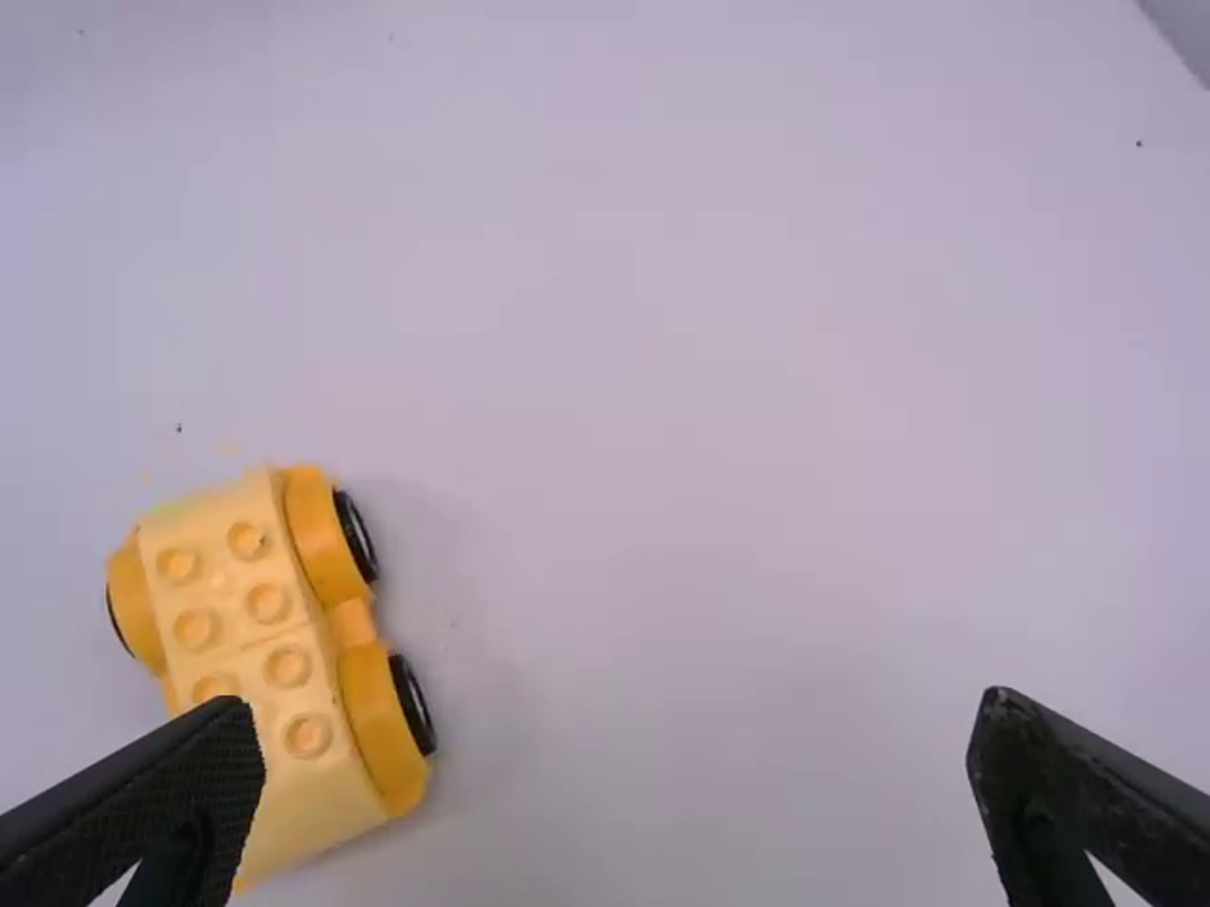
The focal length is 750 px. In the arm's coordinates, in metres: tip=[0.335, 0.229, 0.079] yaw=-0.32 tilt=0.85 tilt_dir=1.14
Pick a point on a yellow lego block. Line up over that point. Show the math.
Yellow lego block: at (237, 594)
Where the gripper would land: (565, 751)
Gap right in the image: about -0.077 m
Gap up in the image: about 0.033 m
Image right, in the arm's axes = (cos(yaw), sin(yaw)) = (cos(-0.32), sin(-0.32)) = (0.949, -0.315)
Image up, in the arm's axes = (-sin(yaw), cos(yaw)) = (0.315, 0.949)
Move = gap right * image right + gap up * image up = -0.077 * (0.949, -0.315) + 0.033 * (0.315, 0.949) = (-0.063, 0.056) m
Target = tip + move = (0.335, 0.229) + (-0.063, 0.056) = (0.272, 0.285) m
Length of the move = sqrt((-0.063)^2 + 0.056^2) = 0.084 m
Lined up before moving (within 0.02 m)? 0.084 >= 0.02, so no
